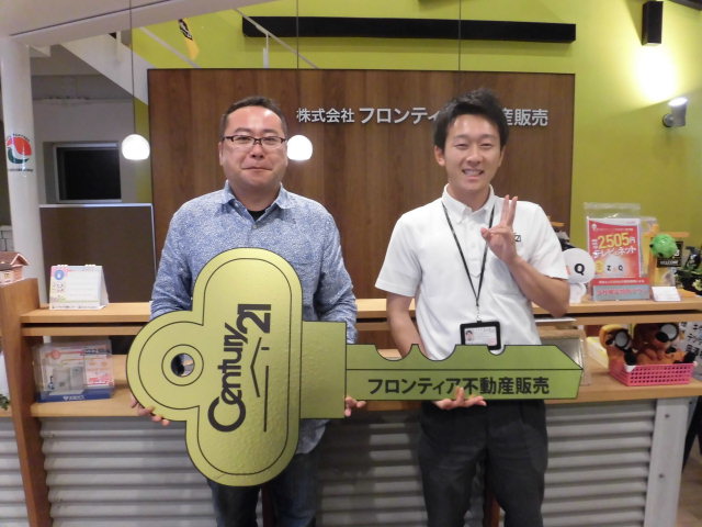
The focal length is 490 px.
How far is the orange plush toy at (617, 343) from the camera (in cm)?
187.0
